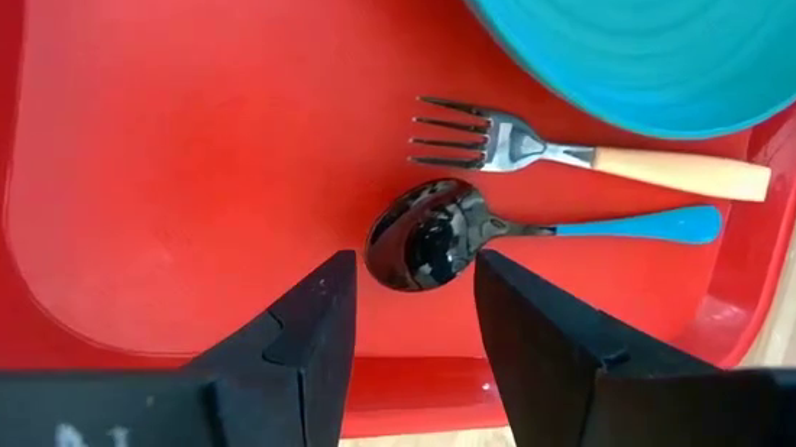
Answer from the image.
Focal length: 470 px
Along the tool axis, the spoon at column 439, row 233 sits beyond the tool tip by 0.050 m.
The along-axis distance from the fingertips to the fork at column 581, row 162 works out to 0.091 m.
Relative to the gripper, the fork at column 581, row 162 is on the right.
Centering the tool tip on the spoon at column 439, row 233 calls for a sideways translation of 0.010 m to the right.
